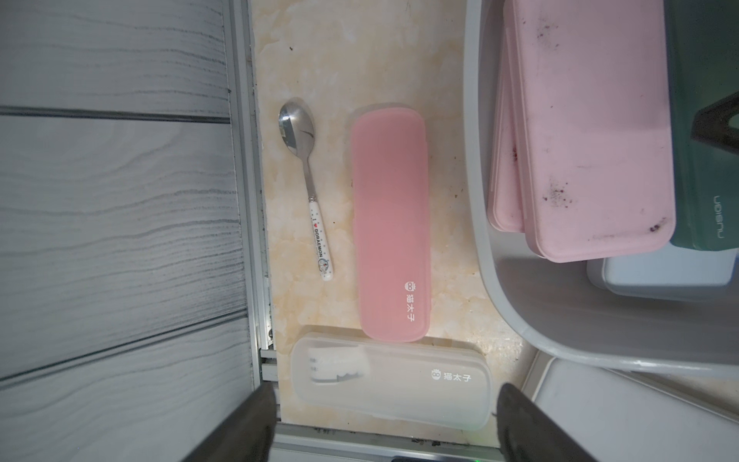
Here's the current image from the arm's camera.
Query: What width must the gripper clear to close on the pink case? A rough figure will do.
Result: around 8cm
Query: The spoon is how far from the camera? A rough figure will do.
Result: around 28cm
